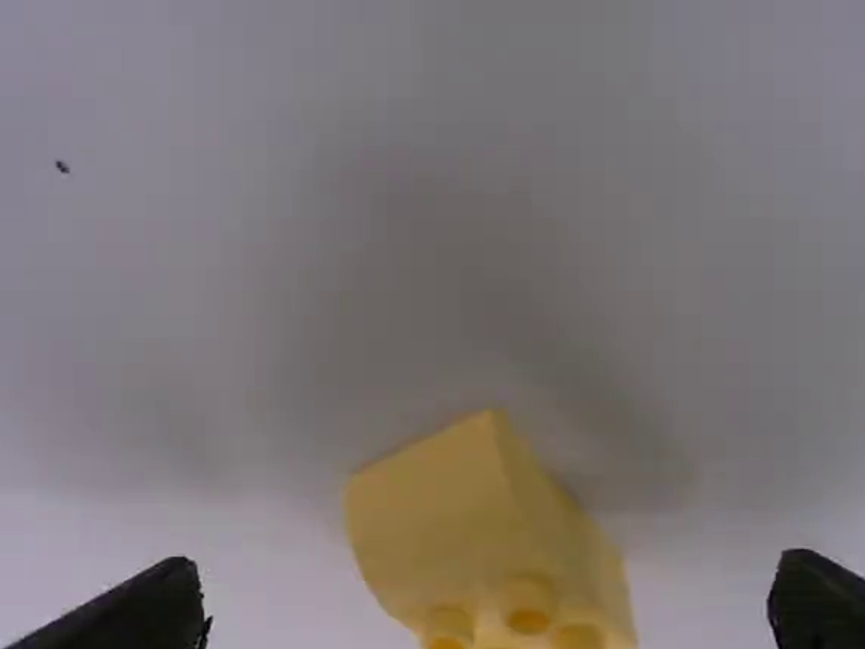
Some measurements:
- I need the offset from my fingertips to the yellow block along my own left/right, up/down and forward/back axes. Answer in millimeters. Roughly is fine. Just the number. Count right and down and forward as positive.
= -2, -8, 0
